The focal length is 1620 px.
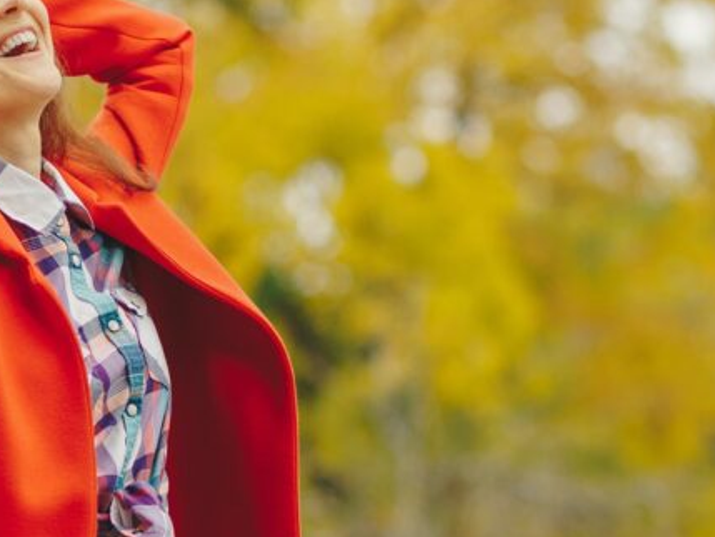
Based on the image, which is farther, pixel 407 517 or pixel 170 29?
pixel 407 517

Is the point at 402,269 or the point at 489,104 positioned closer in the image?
the point at 402,269

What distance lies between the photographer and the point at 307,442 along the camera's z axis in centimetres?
1067

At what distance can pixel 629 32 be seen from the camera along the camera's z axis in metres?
13.6

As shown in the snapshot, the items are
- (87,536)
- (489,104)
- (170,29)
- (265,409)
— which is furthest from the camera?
(489,104)

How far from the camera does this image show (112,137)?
2.71 metres

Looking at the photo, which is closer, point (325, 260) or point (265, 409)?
point (265, 409)

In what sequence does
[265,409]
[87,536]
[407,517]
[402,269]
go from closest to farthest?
[87,536]
[265,409]
[407,517]
[402,269]

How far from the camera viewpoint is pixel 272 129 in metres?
10.6

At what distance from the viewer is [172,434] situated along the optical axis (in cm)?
241

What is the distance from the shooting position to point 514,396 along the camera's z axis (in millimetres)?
11947

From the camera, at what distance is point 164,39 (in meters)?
2.85

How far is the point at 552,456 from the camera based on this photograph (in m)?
10.8

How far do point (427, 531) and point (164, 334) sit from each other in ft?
21.2

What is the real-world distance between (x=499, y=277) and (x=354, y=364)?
1.66 metres

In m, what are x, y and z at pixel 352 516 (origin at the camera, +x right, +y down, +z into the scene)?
(-0.03, 1.35, 8.83)

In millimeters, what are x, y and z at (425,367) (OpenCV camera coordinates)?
(415, 608, 9973)

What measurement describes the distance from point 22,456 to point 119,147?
857 millimetres

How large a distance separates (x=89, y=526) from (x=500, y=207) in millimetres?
9869

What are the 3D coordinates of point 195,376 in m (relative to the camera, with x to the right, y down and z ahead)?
(-0.24, 0.16, 2.41)

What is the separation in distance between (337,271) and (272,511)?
9.25 metres

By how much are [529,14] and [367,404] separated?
153 inches

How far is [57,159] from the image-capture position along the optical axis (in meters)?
2.47
